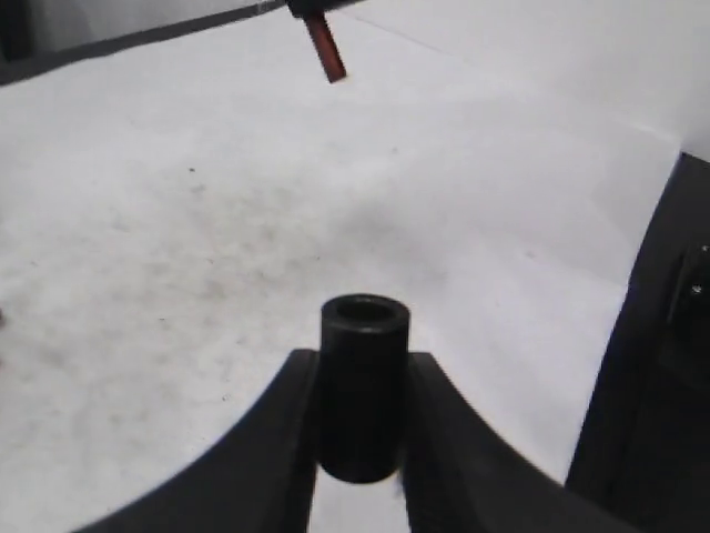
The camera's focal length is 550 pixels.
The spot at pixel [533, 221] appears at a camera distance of 50.3 cm.
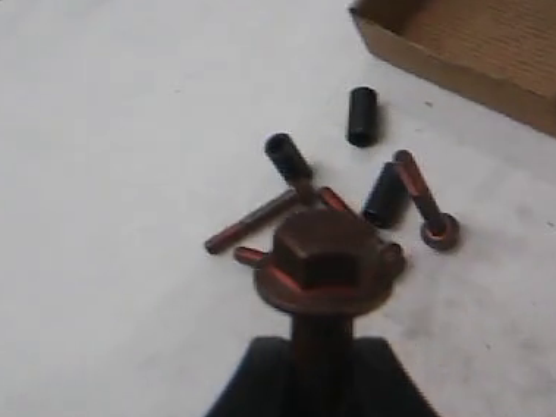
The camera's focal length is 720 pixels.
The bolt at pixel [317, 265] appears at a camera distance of 9.6 cm.
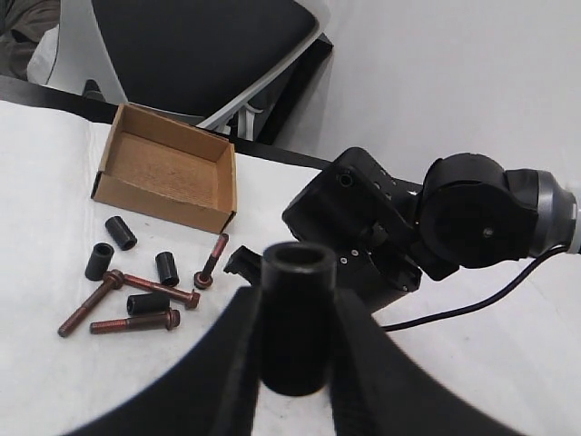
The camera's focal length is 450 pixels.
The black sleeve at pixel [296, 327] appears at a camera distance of 10.6 cm.
